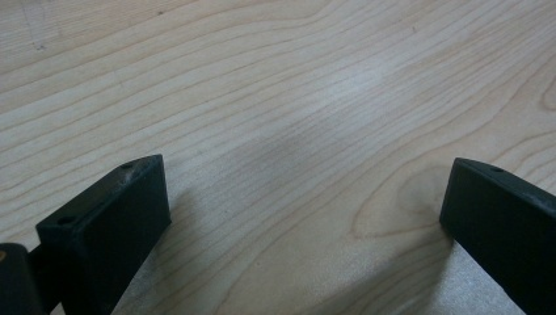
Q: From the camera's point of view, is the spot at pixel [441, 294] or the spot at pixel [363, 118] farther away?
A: spot at pixel [363, 118]
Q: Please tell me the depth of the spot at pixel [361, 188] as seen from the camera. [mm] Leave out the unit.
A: 101
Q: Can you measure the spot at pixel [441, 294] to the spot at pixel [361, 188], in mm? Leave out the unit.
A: 40
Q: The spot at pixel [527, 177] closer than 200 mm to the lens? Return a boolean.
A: True
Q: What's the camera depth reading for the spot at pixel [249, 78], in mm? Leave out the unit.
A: 123
